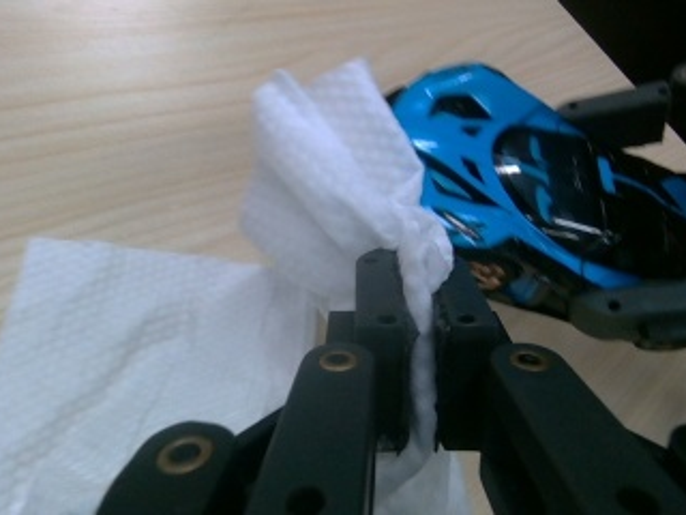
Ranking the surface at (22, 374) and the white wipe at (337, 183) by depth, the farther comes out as the surface at (22, 374).
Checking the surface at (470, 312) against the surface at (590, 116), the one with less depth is the surface at (470, 312).
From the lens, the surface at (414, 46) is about 290 mm away.
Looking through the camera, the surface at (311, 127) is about 107 mm away.
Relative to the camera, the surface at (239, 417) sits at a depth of 156 mm.
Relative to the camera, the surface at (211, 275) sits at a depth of 177 mm.
